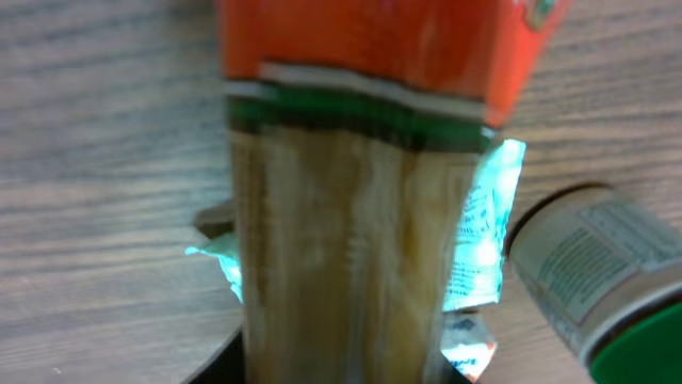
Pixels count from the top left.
How should the TCP move, along its own three axes, to reach the green ribbed lid near (640, 357), in centimeters?
=> right 10.5, down 3.1, forward 1.3
Current distance from fingertips to the round green-lidded container near (595, 251), in centimeters? Digits only.
=> 11.5
